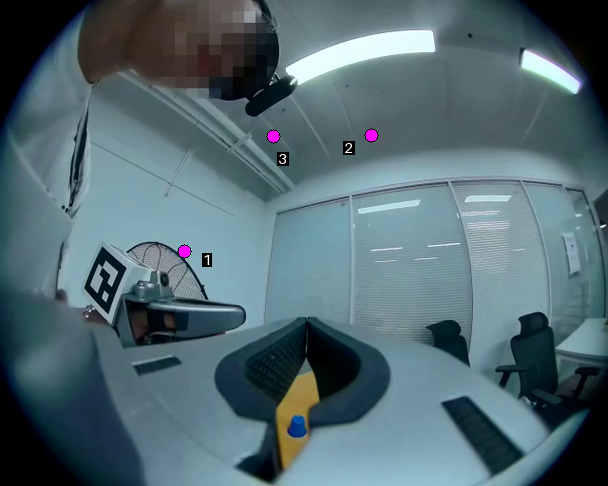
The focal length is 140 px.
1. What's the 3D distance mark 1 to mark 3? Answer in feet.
approx. 6.7ft
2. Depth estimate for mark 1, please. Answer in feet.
approx. 3.8ft
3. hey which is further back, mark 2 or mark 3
mark 3
